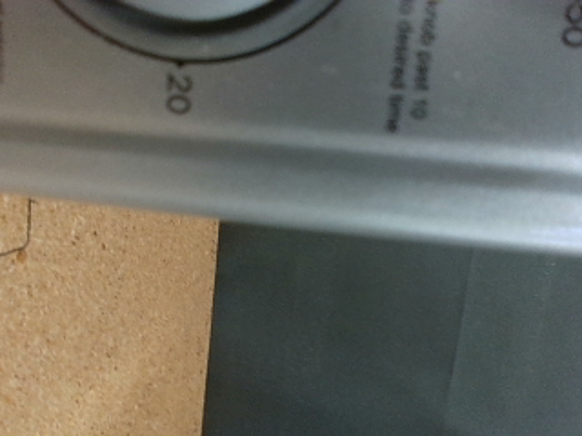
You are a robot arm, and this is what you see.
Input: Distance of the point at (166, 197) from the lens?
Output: 6.3 centimetres.
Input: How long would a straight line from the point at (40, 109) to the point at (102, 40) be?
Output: 1.1 centimetres.
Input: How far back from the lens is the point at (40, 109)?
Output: 6.3 centimetres.
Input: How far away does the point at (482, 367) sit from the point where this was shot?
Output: 41.0 centimetres.
